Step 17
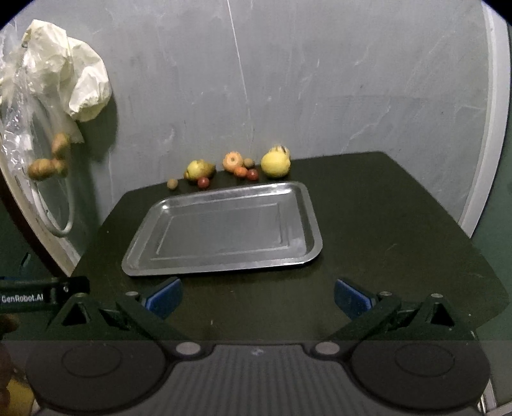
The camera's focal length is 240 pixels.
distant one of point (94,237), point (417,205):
point (94,237)
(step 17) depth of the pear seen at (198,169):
48 centimetres
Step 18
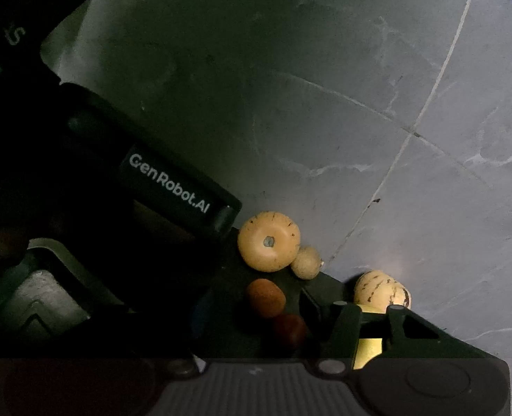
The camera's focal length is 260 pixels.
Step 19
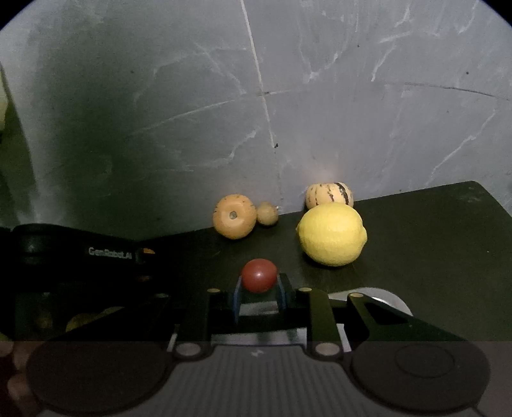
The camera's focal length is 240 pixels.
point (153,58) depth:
16 centimetres
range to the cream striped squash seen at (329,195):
22 centimetres
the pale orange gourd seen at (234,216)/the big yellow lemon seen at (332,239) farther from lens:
the pale orange gourd
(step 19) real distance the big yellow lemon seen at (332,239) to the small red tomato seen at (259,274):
7 centimetres
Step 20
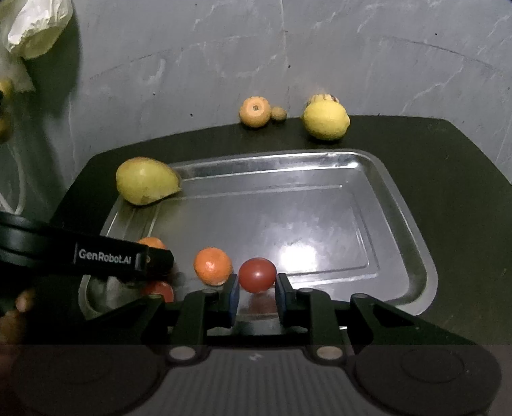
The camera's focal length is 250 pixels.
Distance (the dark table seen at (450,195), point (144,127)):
44 centimetres
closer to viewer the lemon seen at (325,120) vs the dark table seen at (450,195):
the dark table
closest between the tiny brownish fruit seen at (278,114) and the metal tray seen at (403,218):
the metal tray
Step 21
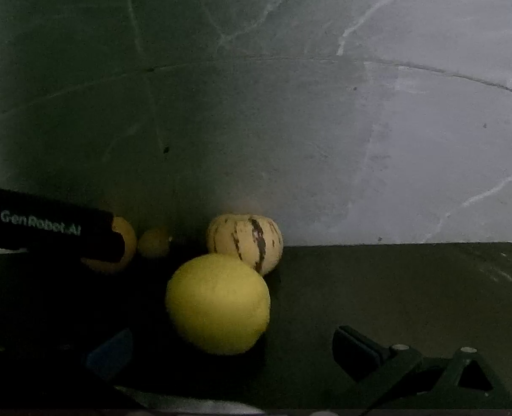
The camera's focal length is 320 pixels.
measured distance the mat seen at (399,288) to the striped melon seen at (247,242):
11 centimetres
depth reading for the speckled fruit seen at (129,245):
20 centimetres
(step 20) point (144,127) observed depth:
37 centimetres
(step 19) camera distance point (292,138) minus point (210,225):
-6 centimetres
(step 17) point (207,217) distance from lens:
41 centimetres
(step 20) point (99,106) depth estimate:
34 centimetres
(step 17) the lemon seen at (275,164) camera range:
44 centimetres
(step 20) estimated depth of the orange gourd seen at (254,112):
33 centimetres
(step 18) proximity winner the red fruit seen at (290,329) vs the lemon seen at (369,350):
the lemon
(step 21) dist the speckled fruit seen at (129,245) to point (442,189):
22 centimetres
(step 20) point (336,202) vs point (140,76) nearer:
point (336,202)
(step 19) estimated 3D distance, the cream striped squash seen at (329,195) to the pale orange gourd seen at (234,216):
9 centimetres
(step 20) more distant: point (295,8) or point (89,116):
point (89,116)
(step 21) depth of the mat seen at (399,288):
20 centimetres
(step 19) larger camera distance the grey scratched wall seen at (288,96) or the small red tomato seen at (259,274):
the grey scratched wall
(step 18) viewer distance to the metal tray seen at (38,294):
13 centimetres
